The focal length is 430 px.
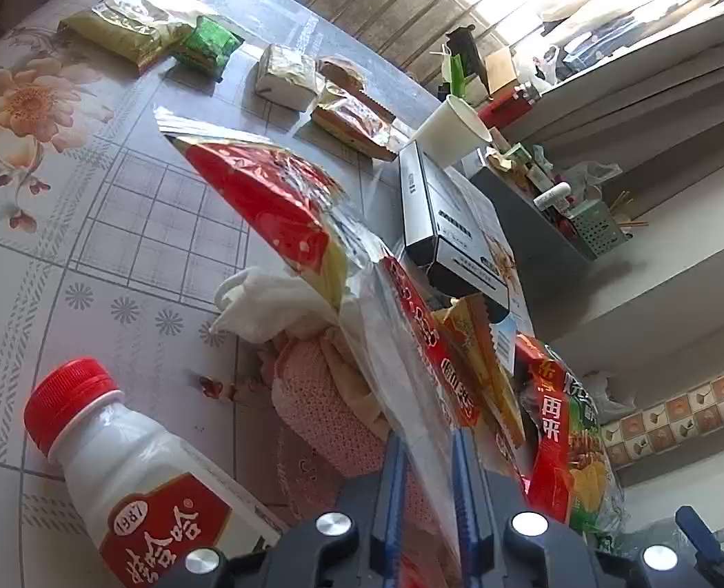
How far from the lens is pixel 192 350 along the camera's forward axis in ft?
0.633

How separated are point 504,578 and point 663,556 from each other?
32 mm

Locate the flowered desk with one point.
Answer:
(44, 238)

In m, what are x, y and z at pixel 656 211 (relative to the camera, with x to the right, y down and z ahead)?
(0.982, -0.313, 1.179)

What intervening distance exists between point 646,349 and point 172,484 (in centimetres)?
176.7

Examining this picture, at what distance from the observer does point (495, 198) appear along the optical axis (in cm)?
99.7

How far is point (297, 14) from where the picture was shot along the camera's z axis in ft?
2.101

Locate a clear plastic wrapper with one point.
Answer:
(403, 362)

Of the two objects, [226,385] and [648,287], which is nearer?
[226,385]

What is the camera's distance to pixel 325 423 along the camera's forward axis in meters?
0.168

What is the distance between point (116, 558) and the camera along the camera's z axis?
96mm

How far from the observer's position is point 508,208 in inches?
39.91

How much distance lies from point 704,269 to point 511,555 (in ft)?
4.657

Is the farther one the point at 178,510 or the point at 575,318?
the point at 575,318

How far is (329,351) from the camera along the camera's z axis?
17.8cm

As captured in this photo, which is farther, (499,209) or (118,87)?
(499,209)

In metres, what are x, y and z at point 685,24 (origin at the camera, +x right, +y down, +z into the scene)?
(0.839, -0.801, 0.740)

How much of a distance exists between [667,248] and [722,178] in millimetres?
342

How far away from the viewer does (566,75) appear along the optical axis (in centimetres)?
136.0
